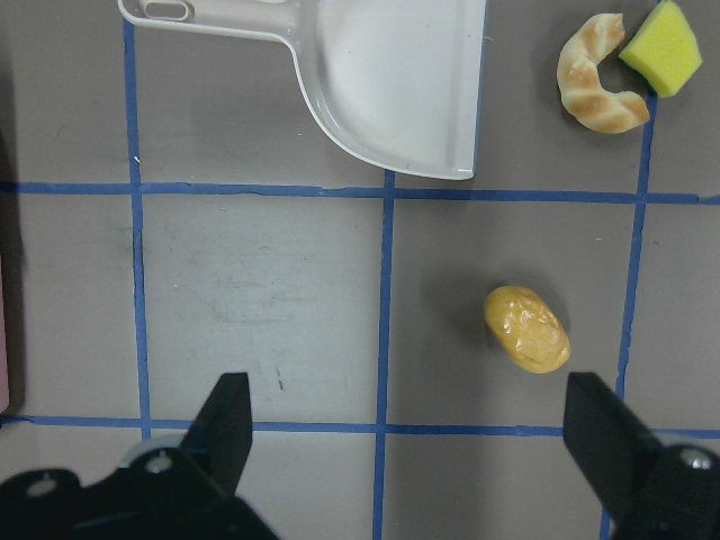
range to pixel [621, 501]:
4.4 in
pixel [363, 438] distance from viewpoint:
20.3 in
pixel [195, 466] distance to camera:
3.8 in
